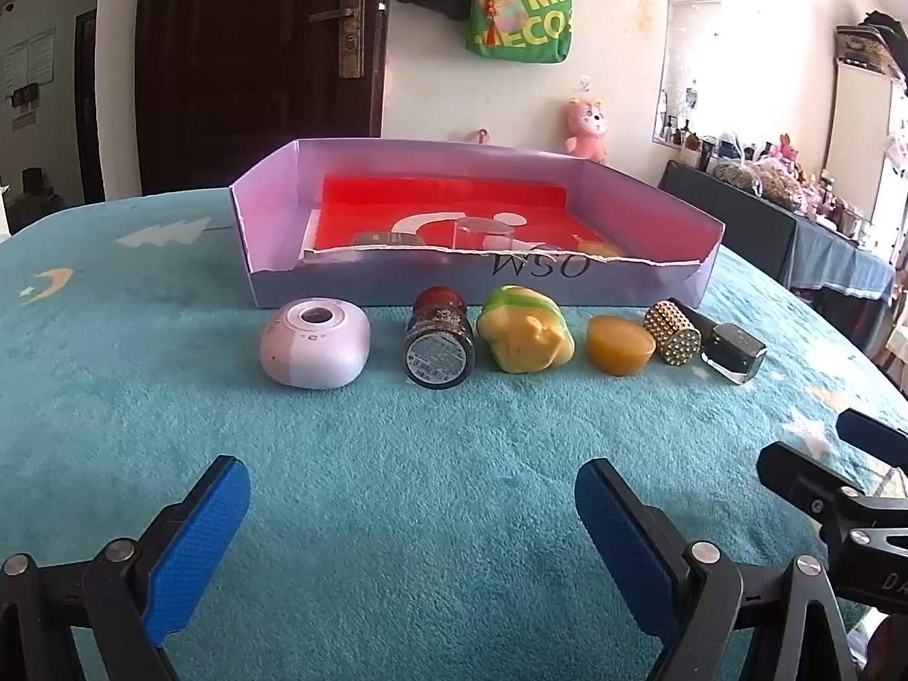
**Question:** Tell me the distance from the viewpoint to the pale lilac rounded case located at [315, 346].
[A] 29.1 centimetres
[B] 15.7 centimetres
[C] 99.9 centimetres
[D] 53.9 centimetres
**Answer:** [B] 15.7 centimetres

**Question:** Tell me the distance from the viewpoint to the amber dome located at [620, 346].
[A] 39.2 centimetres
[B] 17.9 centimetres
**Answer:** [B] 17.9 centimetres

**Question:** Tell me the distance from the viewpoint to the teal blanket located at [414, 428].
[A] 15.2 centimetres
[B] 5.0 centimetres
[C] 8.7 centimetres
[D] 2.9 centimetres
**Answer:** [A] 15.2 centimetres

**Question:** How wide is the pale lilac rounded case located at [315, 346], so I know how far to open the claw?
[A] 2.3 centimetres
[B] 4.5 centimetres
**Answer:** [B] 4.5 centimetres

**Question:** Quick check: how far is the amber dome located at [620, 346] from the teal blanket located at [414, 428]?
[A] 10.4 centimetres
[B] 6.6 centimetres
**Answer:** [A] 10.4 centimetres

